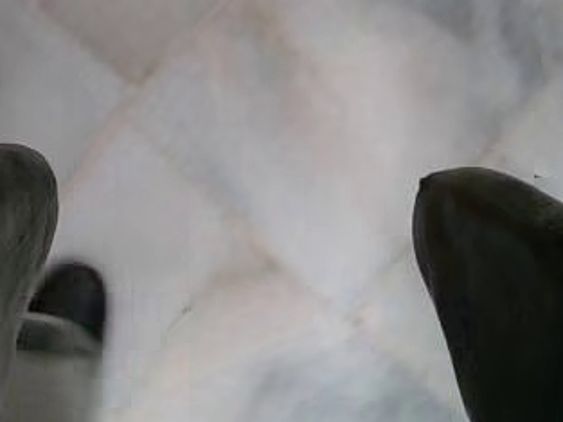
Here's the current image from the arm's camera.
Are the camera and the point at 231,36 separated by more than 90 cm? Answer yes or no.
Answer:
no
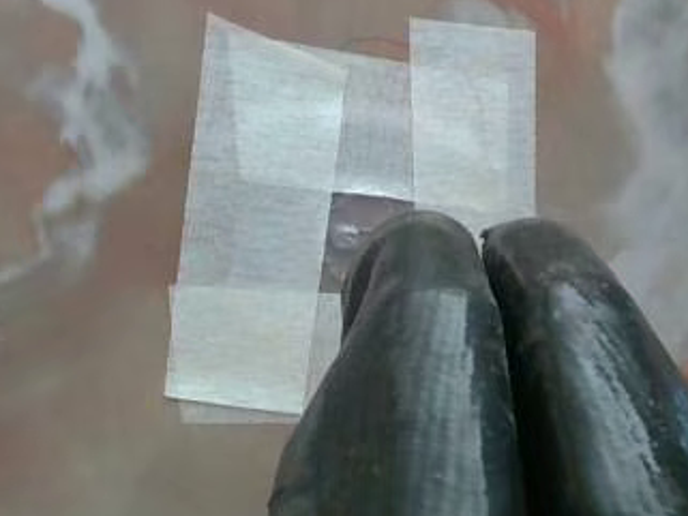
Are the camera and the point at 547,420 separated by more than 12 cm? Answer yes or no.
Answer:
no
